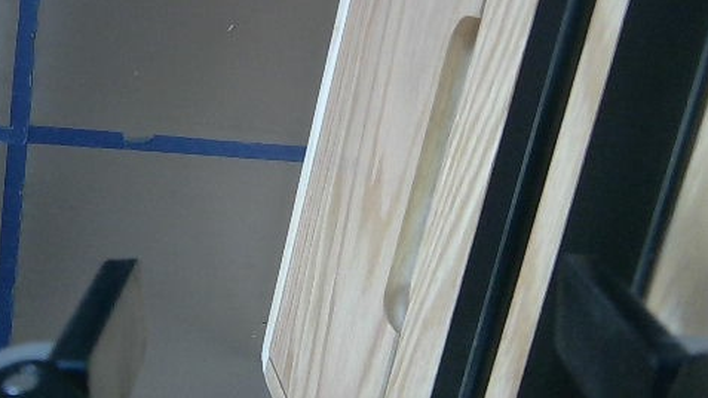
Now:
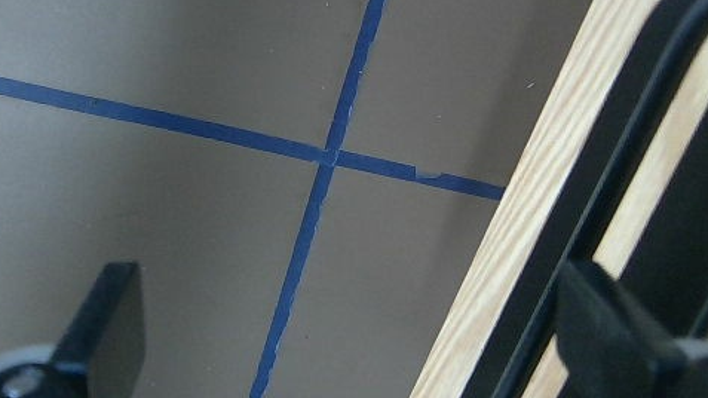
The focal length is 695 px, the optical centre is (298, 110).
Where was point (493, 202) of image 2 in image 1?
[222, 160]
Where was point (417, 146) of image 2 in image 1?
[118, 109]
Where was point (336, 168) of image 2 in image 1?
[29, 146]
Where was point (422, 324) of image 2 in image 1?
[170, 306]
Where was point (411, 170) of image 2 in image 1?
[118, 136]
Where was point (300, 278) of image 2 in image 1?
[15, 277]
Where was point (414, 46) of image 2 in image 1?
[89, 0]
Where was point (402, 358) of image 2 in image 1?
[157, 348]
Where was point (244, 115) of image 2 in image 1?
out of view
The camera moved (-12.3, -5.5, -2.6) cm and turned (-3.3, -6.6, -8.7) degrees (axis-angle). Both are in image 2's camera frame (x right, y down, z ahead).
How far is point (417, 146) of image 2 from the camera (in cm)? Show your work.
Same point in image 1: (118, 109)
Lens distortion: small
Without the rotation = (118, 109) rotated by (3.3, 6.6, 8.7) degrees = (206, 49)
Disparity in x = 206 - 417 = -211 px
Pixels from centre = 206 - 298 = -92 px
Depth = (focal length * move right - pixels from centre * move ahead) / disparity = (695 * (-12.3) - (-92) * (-2.6)) / (-211) = (-8548.5 - 239.2) / (-211) = -8787.7 / (-211) = 41.6 cm
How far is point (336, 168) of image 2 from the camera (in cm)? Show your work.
Same point in image 1: (29, 146)
Lens distortion: small
Without the rotation = (29, 146) rotated by (3.3, 6.6, 8.7) degrees = (118, 72)
Disparity in x = 118 - 336 = -218 px
Pixels from centre = 118 - 298 = -180 px
Depth = (focal length * move right - pixels from centre * move ahead) / disparity = (695 * (-12.3) - (-180) * (-2.6)) / (-218) = (-8548.5 - 468) / (-218) = -9016.5 / (-218) = 41.4 cm
